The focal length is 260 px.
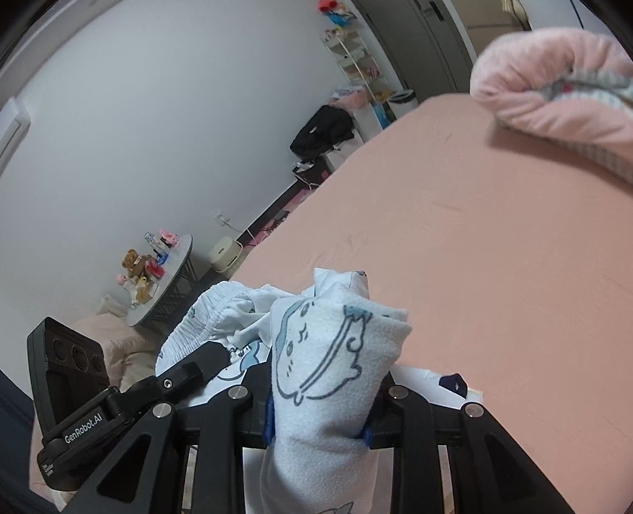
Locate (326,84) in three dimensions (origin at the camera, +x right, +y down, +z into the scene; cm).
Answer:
(7.3, -140.6, 172.3)

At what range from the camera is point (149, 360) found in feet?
3.705

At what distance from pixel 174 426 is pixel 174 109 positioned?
1.798 metres

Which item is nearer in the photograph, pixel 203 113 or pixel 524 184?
pixel 524 184

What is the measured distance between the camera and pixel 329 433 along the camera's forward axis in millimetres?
67

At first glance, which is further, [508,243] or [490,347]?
[508,243]

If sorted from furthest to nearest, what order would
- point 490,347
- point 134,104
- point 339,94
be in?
point 339,94 → point 134,104 → point 490,347

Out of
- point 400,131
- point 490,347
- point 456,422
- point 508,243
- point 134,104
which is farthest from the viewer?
point 134,104

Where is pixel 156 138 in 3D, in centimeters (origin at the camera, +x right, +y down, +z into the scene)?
(-101.3, -77.3, 126.2)

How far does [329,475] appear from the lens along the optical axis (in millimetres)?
65

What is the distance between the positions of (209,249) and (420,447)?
1817 mm

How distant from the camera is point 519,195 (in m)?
0.379

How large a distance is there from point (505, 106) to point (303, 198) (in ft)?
4.986

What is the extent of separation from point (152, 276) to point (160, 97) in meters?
1.147

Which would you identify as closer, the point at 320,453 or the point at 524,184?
the point at 320,453

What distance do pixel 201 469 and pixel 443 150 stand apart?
29.84 inches

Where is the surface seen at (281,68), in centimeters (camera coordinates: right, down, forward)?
(-26.2, -142.1, 151.1)

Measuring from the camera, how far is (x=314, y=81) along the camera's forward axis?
1668 millimetres

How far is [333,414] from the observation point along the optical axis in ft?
0.224

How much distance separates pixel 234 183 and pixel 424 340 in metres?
1.645

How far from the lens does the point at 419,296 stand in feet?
1.216

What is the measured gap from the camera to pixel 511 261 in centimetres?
31.6

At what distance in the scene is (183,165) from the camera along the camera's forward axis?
142.8cm
